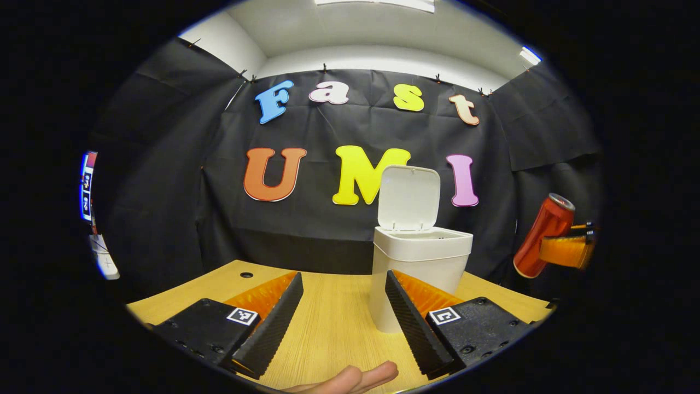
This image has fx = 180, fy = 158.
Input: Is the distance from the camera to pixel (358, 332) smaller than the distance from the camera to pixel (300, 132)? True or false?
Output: True.
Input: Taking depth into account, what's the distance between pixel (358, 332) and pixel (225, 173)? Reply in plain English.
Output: ~85.4 cm
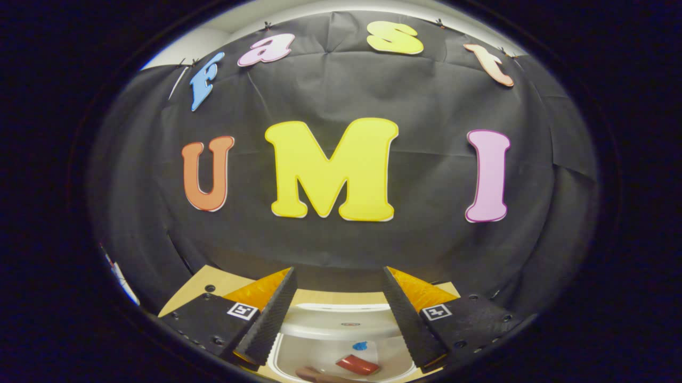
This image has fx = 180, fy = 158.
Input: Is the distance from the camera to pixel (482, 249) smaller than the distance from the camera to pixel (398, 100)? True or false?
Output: False.
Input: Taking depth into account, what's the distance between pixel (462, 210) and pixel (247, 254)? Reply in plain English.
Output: ~72.8 cm
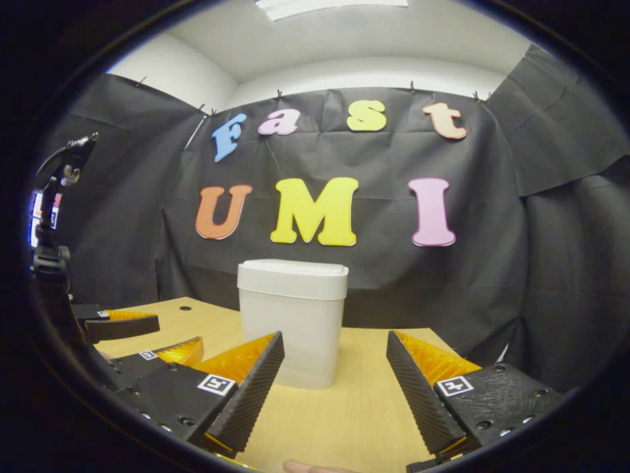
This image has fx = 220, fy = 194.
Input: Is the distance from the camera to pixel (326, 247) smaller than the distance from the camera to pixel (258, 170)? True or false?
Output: True.
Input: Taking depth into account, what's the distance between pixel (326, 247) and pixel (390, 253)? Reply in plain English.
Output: ~24.4 cm
